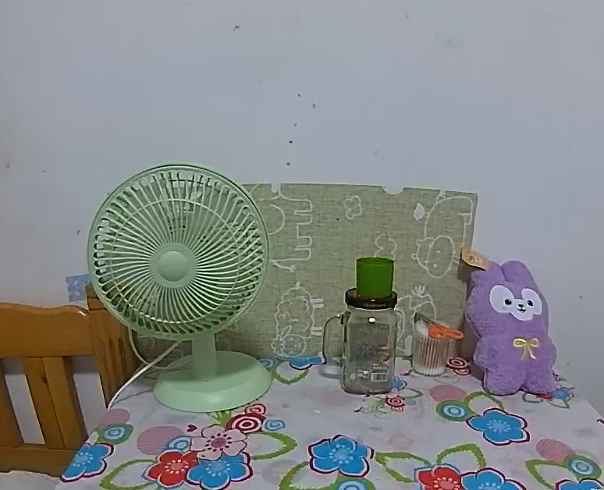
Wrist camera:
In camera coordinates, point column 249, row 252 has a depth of 549 mm.
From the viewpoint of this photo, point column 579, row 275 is 761 mm away.
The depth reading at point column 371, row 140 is 731 mm.
